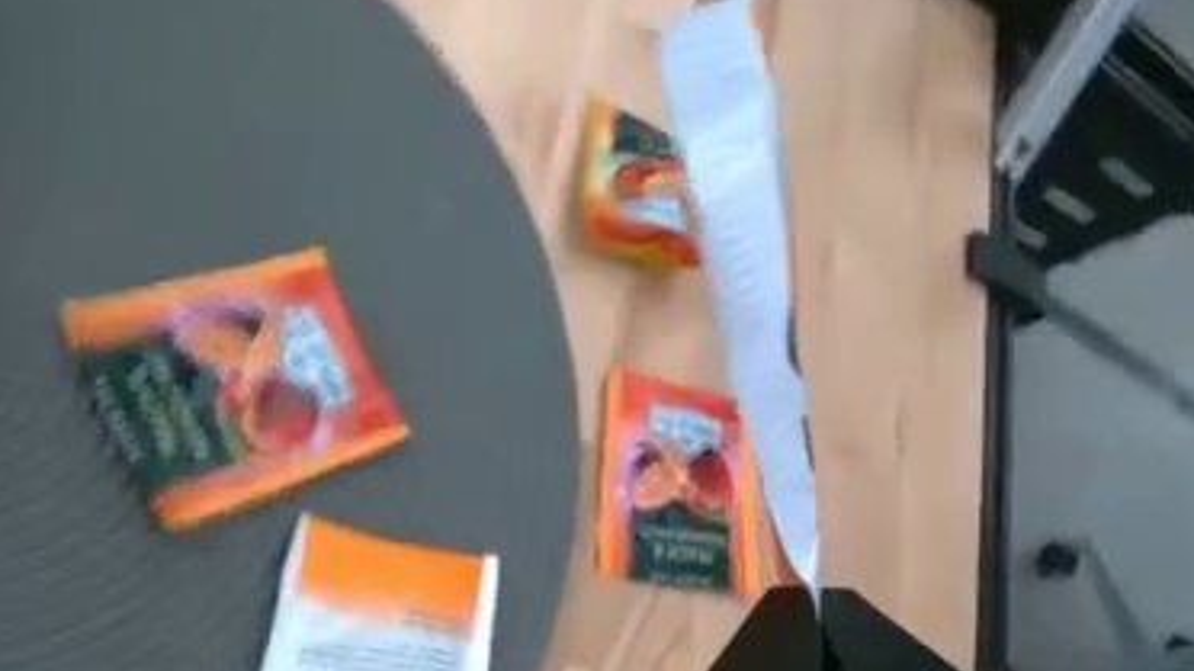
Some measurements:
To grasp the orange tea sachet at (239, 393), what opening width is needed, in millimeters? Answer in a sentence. The width of the orange tea sachet at (239, 393) is 73 millimeters.
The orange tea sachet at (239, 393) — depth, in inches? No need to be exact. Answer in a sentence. The distance between the lens and the orange tea sachet at (239, 393) is 12 inches.
